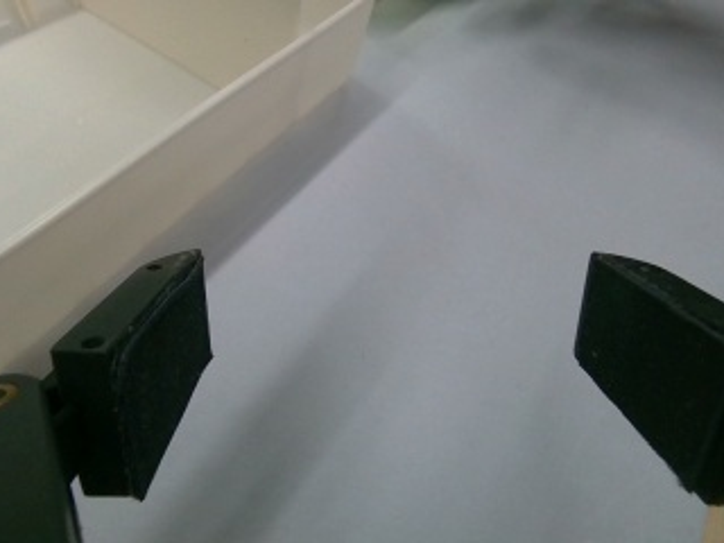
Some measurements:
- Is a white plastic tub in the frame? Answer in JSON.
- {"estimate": true}
